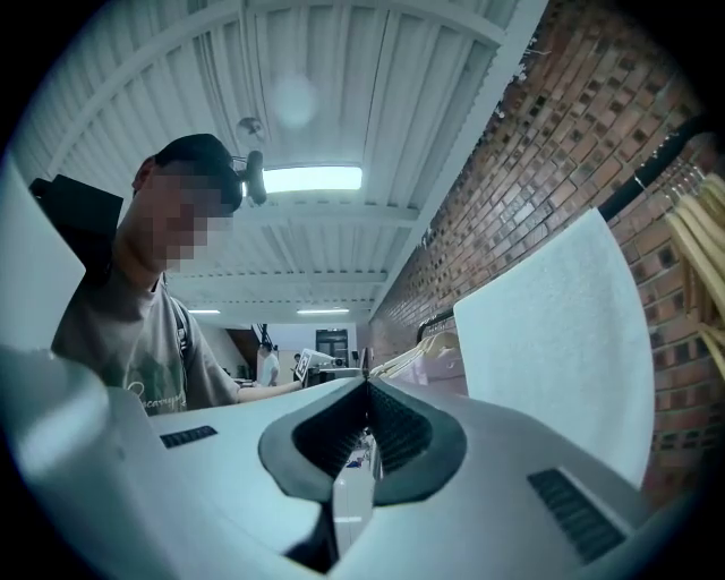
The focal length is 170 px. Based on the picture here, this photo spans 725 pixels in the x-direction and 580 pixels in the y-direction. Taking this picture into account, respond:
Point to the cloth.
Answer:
(568,339)

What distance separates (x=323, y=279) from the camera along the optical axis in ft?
9.79

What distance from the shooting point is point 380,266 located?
9.603 feet

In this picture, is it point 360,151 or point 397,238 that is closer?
point 360,151

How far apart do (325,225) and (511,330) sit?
80.04 inches

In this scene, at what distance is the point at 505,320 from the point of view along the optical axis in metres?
0.30

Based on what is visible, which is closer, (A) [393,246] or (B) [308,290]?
(A) [393,246]

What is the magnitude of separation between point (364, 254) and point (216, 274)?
278.9 centimetres

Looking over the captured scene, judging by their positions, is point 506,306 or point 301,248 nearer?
point 506,306

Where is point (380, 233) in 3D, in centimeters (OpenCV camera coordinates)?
(18.9, -75.7, 215.0)

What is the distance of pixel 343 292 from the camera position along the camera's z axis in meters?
3.82

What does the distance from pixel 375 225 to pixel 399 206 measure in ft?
1.26

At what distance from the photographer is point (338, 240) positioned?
2.22 metres

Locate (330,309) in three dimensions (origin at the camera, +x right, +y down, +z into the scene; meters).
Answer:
(-0.775, 0.382, 3.727)

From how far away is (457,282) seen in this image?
3.515ft

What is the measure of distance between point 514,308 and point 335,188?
1.20 metres

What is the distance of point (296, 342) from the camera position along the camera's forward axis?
17.954ft

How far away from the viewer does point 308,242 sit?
2.20 meters
